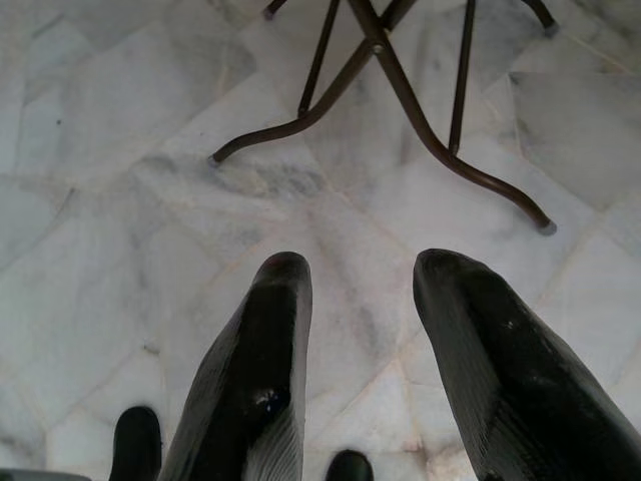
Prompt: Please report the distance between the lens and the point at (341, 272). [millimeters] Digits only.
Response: 710

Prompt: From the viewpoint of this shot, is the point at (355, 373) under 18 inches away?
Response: no

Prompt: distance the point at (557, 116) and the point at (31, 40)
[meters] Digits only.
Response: 1.243

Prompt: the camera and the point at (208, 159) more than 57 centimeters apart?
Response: yes

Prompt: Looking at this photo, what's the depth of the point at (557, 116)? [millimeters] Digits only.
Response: 820

